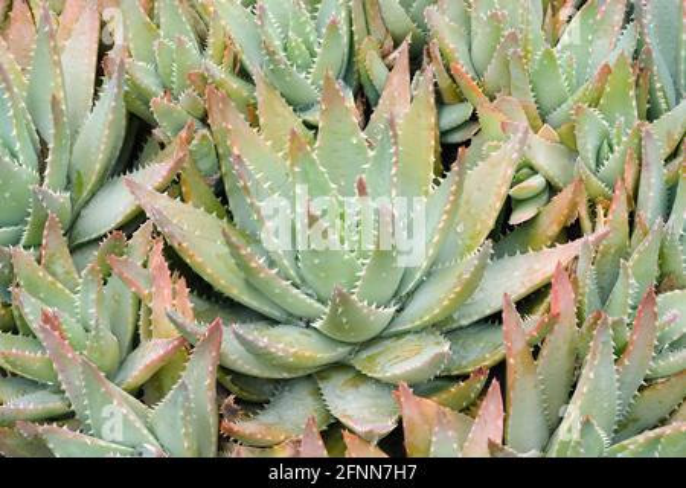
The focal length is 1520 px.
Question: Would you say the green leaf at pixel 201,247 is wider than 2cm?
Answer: yes

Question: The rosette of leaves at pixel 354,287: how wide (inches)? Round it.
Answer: 10

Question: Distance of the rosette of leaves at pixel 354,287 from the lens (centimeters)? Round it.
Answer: 92

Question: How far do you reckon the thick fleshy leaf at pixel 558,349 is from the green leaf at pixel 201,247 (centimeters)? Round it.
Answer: 22

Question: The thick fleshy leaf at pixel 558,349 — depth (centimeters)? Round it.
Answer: 89

